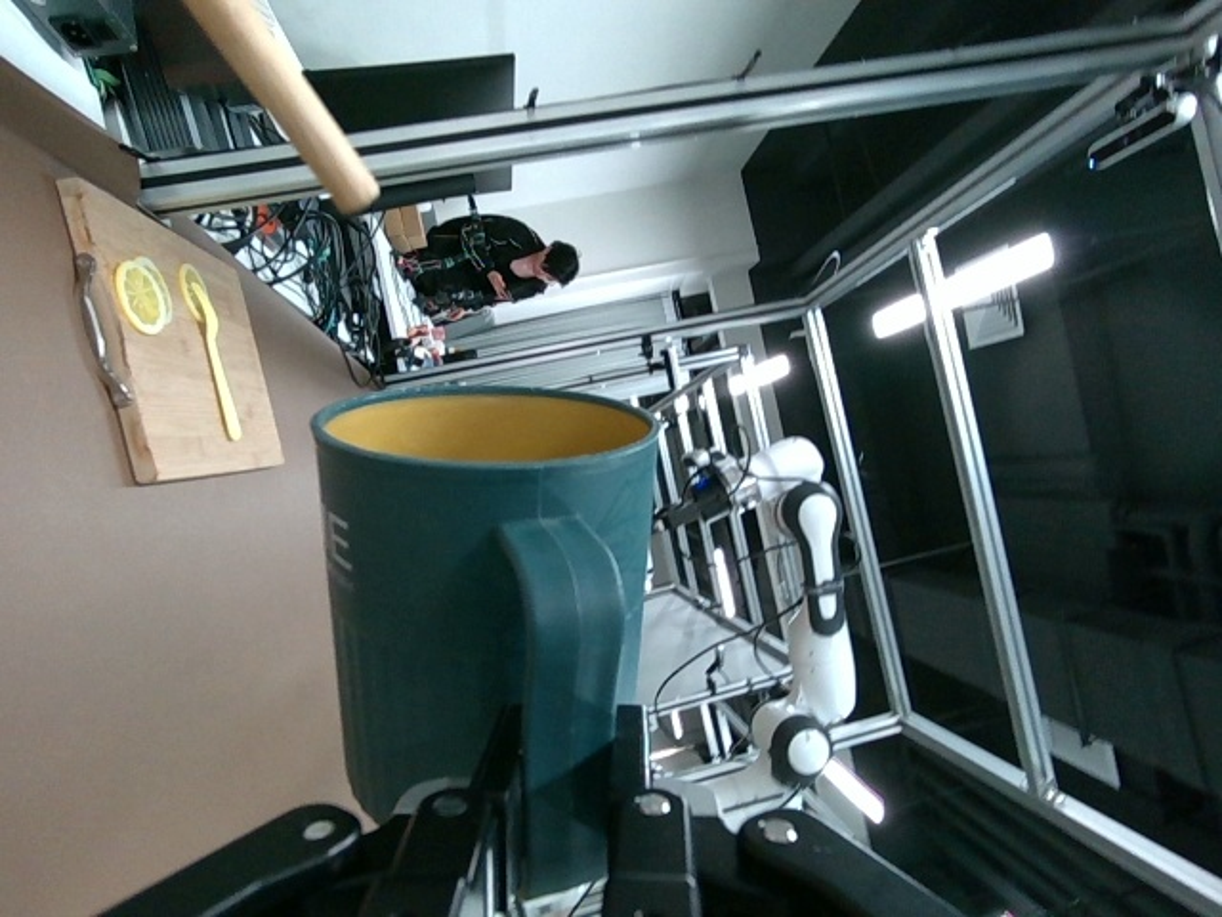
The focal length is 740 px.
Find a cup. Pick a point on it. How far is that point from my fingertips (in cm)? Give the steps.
Where the fingertips would meet: pixel (570, 746), depth ≈ 16.4 cm
Cup: pixel (489, 511), depth ≈ 13.1 cm
Forward = object depth − fingertip depth = 13.1 − 16.4 = -3.3 cm
Right of the fingertips ≈ -1.2 cm
Down from the fingertips ≈ -5.4 cm
Straight-line distance = √(forward² + right² + down²) = √((-3.3)² + (-1.2)² + (-5.4)²) = 6.4 cm
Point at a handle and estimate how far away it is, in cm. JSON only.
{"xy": [329, 142], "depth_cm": 15.1}
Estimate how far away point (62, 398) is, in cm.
50.2
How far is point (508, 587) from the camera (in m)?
0.136
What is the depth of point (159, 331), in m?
0.635
